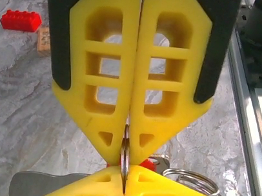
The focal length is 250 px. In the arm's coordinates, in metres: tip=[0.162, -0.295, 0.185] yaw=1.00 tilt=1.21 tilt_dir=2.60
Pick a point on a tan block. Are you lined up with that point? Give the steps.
Tan block: pixel (43, 39)
Spot straight below the gripper: (122, 181)
Offset right in the picture ≈ -0.136 m
Offset up in the picture ≈ 0.298 m
Picture right, in the arm's axes = (cos(yaw), sin(yaw)) = (cos(1.00), sin(1.00)) = (0.540, 0.841)
Picture up, in the arm's axes = (-sin(yaw), cos(yaw)) = (-0.841, 0.540)
Move = offset right × picture right + offset up × picture up = -0.136 × (0.540, 0.841) + 0.298 × (-0.841, 0.540) = (-0.324, 0.047) m
New position = tip + move = (0.162, -0.295) + (-0.324, 0.047) = (-0.162, -0.248) m
Length of the move = √((-0.324)² + 0.047²) = 0.327 m
Lined up (within 0.02 m)? 0.327 ≥ 0.02, so no
